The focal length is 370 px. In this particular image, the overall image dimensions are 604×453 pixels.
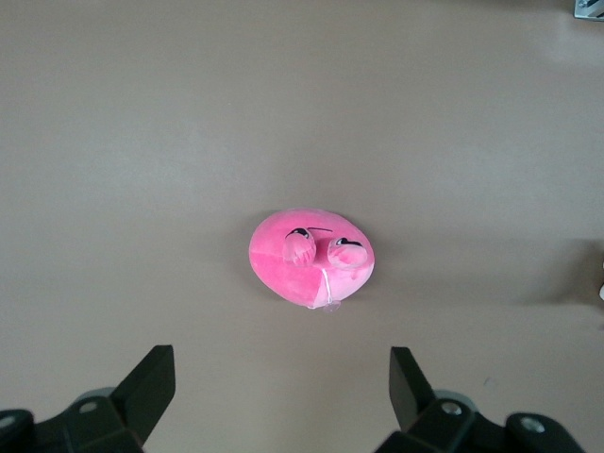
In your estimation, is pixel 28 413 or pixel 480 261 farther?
pixel 480 261

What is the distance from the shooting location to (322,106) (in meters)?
0.616

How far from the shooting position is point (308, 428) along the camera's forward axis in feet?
2.185

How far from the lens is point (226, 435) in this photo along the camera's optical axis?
0.663 meters

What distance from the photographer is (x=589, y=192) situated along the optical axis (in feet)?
2.112

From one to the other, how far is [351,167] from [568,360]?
1.766ft

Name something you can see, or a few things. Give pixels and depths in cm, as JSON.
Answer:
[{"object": "pink toy", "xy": [311, 258], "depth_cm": 47.2}]

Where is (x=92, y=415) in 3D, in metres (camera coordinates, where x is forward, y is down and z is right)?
(0.105, 0.054, -0.062)

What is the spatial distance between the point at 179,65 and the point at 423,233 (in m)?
0.502

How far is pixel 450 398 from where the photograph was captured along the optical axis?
0.119 m

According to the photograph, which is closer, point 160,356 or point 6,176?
point 160,356

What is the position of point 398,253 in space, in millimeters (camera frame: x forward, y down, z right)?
(643, 40, 165)

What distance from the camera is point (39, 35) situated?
23.35 inches

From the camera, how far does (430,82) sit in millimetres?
618

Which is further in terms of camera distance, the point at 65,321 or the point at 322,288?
the point at 65,321

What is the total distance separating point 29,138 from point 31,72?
0.107m

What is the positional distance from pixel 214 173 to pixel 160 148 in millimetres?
99

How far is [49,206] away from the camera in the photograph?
617 millimetres
